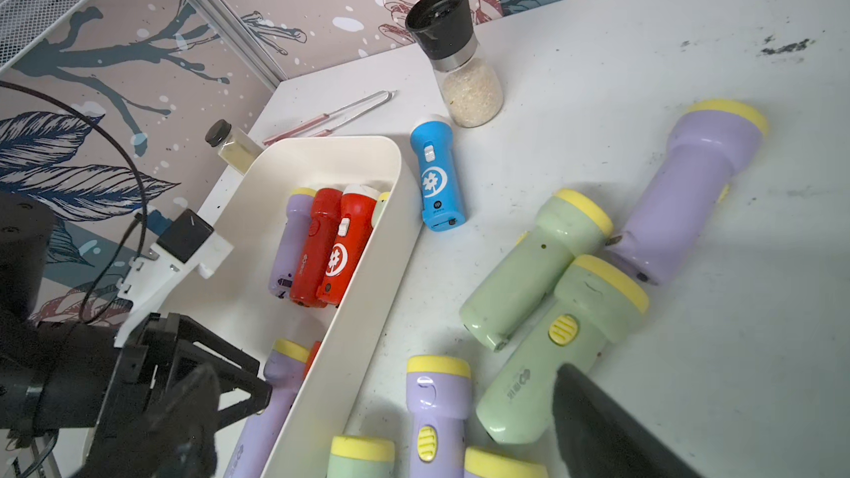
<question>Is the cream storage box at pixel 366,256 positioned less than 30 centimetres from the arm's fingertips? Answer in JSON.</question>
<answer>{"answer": true}</answer>
